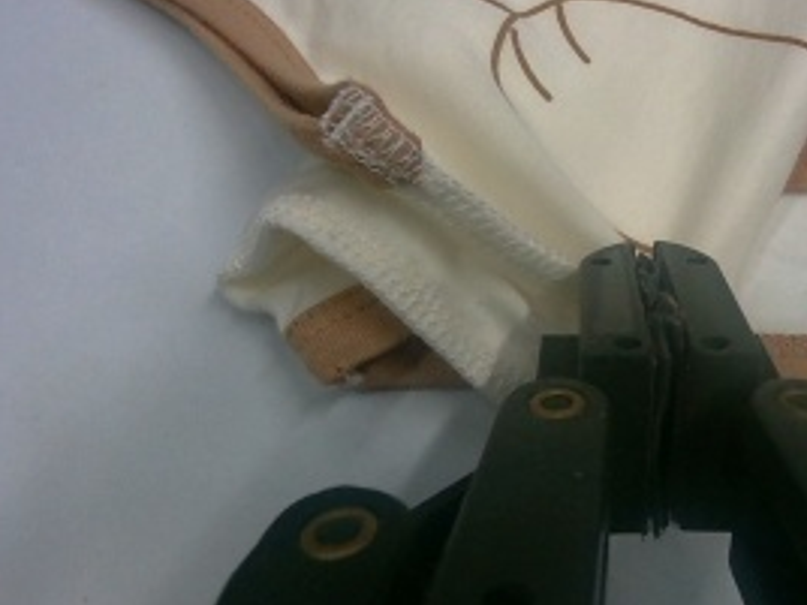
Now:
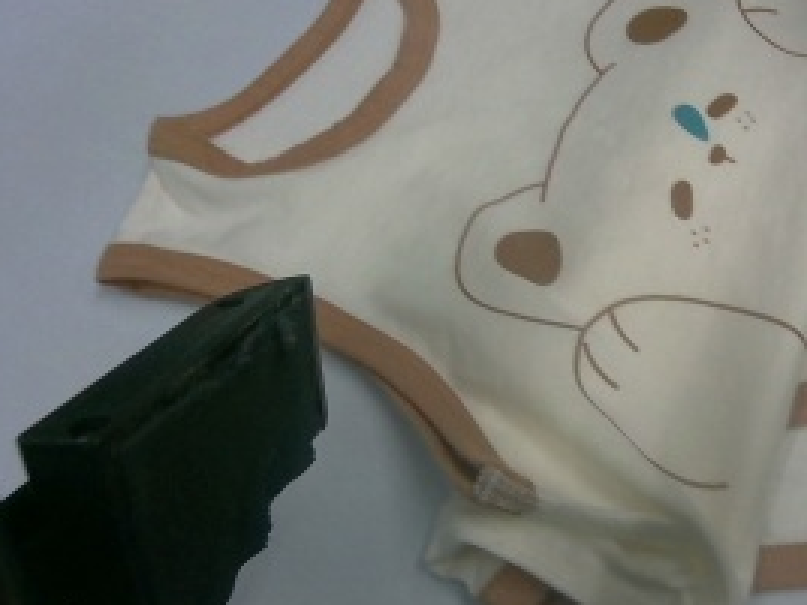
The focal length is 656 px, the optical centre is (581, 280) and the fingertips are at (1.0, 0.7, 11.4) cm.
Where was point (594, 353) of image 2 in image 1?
[525, 48]
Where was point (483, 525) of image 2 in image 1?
[319, 208]
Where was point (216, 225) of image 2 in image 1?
out of view
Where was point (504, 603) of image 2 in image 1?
[326, 341]
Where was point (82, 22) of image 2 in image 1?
out of view
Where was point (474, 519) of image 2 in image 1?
[308, 199]
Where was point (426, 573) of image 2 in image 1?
[223, 305]
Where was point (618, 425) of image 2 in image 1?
[544, 144]
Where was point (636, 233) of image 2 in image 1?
out of view
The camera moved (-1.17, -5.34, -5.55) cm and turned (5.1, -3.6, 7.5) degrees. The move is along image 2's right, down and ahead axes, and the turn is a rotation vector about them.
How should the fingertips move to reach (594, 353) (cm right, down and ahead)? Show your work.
Match in image 1: (525, 48)
Lens distortion: small
Corrected for the turn = (525, 48) rotated by (-5.1, 3.6, -7.5) degrees = (542, 119)
Disparity in y = 119 - 353 = -234 px
Pixels from centre = 119 - 280 = -161 px
Depth = (focal length * move down - pixels from centre * move ahead) / disparity = (656 * (-5.34) - (-161) * (-5.55)) / (-234) = (-3503.04 - 893.55) / (-234) = -4396.59 / (-234) = 18.8 cm
Right of the camera = (x - centre x) * depth / focal length = (594 - 581) * 18.8 / 656 = 0.4 cm
Down from the camera = (y - centre y) * depth / focal length = (353 - 280) * 18.8 / 656 = 2.1 cm
Offset = (right, down, depth) - fingertips = (0.4, 2.1, 18.8) - (1.0, 0.7, 11.4) = (-0.6, 1.4, 7.4) cm
Is that point where the fingertips would close? no
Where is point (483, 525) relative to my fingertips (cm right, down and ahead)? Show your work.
Match in image 1: (319, 208)
Lens distortion: small
Corrected for the turn = (319, 208) rotated by (-5.1, 3.6, -7.5) degrees = (363, 299)
Disparity in y = 299 - 525 = -226 px
Pixels from centre = 299 - 280 = 19 px
Depth = (focal length * move down - pixels from centre * move ahead) / disparity = (656 * (-5.34) - 19 * (-5.55)) / (-226) = (-3503.04 - (-105.45)) / (-226) = -3397.59 / (-226) = 15.0 cm
Right of the camera = (x - centre x) * depth / focal length = (483 - 581) * 15.0 / 656 = -2.2 cm
Down from the camera = (y - centre y) * depth / focal length = (525 - 280) * 15.0 / 656 = 5.6 cm
Offset = (right, down, depth) - fingertips = (-2.2, 5.6, 15.0) - (1.0, 0.7, 11.4) = (-3.2, 4.9, 3.6) cm
Is that point where the fingertips would close? no
